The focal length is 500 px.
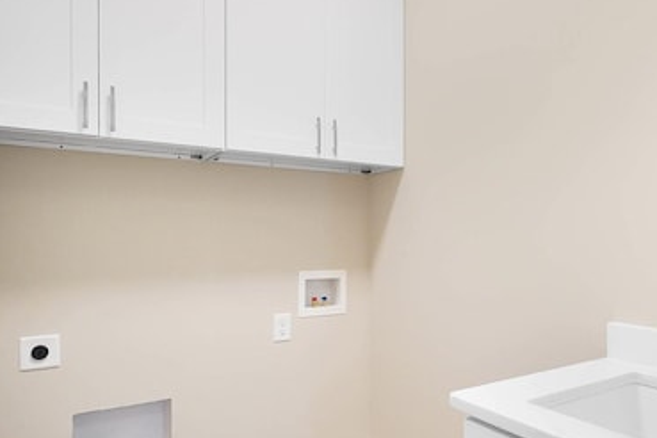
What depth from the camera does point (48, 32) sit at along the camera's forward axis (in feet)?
5.46

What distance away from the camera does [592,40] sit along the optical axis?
1.42m

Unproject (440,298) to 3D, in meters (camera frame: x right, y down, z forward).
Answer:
(0.47, 0.33, 1.99)

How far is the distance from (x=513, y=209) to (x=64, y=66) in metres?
1.49

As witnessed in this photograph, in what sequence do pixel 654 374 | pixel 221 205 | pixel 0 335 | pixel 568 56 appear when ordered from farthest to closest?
pixel 221 205 → pixel 0 335 → pixel 568 56 → pixel 654 374

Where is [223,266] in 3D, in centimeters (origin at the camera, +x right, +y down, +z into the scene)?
(-42, 21, 216)

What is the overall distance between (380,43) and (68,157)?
1.30 m

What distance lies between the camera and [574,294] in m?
1.43

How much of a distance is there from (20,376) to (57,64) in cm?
104

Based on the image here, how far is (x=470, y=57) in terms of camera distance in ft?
6.17

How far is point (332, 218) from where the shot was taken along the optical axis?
2403mm

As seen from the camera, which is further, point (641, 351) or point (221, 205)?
point (221, 205)

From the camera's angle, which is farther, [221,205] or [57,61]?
[221,205]

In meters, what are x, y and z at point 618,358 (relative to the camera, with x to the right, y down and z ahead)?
(0.79, 0.38, 1.25)

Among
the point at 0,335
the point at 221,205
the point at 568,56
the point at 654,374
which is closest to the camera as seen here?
the point at 654,374

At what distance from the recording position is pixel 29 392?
184 cm

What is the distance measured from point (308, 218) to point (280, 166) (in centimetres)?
27

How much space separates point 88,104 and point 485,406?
4.84ft

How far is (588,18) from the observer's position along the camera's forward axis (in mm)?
1436

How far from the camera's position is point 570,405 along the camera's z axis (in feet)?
3.34

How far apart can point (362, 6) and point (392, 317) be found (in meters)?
1.37

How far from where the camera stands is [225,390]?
2.13 m

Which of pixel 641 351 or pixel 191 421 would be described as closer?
pixel 641 351
